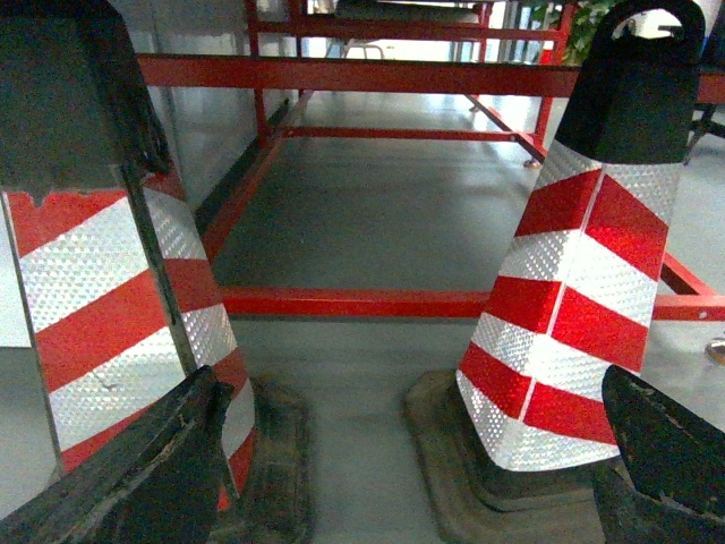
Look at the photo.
How far is it from the cone at pixel <572, 285> over to the spot at <71, 321>, in centimetres? Digits only.
Answer: 50.1
depth of the cone at pixel <572, 285>
(in centimetres) Digits only.
Answer: 50.3
Checking: how far is the spot at <615, 307> from my camera right now, in centimetres? Digits only.
Answer: 52.3
From the camera's viewpoint, is the spot at <521, 526> closer in than the spot at <43, 201>?
Answer: no
